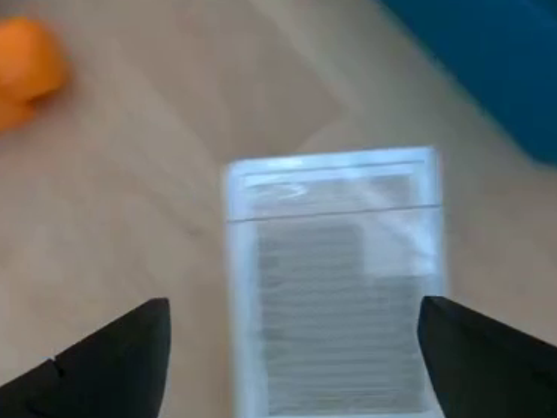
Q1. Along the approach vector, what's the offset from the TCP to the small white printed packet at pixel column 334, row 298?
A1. approx. 5.5 centimeters

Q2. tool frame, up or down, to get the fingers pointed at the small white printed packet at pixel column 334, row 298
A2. down

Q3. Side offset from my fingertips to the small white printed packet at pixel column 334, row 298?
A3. right by 2.0 centimeters

